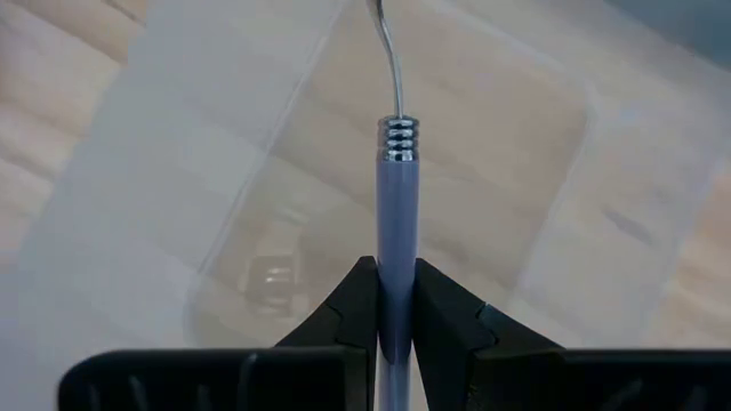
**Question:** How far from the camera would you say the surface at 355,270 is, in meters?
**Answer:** 0.095

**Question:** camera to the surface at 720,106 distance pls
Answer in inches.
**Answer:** 6.2

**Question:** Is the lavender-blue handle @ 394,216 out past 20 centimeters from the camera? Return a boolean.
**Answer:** false

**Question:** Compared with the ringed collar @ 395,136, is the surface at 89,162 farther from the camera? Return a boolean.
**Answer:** true

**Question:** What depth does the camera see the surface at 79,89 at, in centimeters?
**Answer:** 15.2

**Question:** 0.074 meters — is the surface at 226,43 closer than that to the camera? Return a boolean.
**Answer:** false

